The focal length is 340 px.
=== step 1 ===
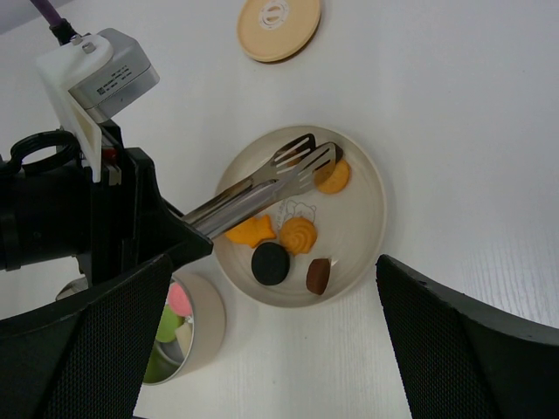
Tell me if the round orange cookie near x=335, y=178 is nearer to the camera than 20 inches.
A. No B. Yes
B.
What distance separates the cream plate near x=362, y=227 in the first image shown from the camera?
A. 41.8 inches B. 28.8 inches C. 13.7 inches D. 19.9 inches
C.
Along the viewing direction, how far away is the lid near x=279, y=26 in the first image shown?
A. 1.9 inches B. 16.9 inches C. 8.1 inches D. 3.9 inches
B.
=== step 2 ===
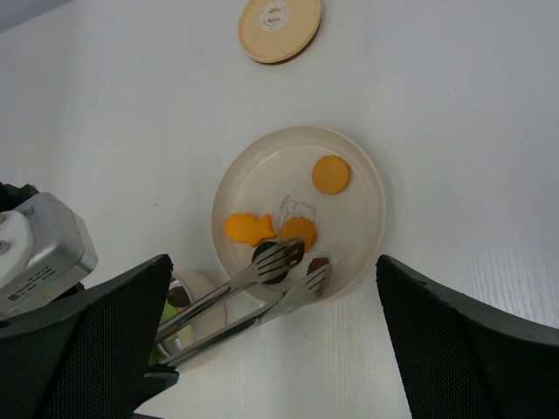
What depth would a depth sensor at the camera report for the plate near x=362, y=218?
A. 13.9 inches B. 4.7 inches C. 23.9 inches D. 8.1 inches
A.
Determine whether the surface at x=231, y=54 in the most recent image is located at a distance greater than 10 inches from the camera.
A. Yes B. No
A.
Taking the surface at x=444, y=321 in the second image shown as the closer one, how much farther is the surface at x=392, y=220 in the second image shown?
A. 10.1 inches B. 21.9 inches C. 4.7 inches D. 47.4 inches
A.
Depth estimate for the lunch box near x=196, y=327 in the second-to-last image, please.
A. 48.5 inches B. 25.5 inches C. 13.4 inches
C.
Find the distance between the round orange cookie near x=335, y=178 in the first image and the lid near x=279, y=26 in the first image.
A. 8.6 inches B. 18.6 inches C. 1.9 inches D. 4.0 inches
A.
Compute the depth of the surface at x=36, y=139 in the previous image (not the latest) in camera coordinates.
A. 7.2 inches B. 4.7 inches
A.
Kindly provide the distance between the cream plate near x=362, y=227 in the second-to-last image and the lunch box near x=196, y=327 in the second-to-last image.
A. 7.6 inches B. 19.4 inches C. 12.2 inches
A.
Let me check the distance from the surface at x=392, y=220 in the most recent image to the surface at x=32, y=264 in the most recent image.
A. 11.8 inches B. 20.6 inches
A.
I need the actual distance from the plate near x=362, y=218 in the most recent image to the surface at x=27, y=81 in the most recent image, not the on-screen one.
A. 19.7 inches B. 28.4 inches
B.
